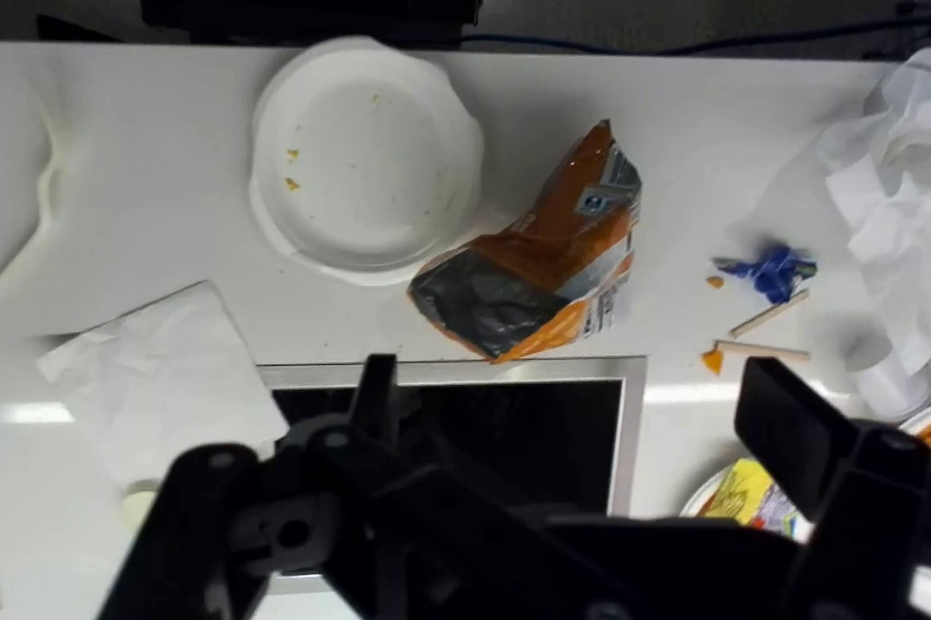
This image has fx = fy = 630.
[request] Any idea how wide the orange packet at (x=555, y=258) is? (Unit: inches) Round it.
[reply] Around 5 inches across.
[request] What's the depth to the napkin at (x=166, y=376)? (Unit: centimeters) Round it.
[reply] The depth is 43 centimeters.
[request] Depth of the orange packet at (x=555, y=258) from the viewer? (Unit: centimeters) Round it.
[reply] About 31 centimeters.
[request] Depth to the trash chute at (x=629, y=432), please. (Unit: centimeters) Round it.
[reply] The depth is 48 centimeters.
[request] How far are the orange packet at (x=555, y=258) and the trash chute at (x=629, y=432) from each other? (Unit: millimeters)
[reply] Looks like 226 millimeters.
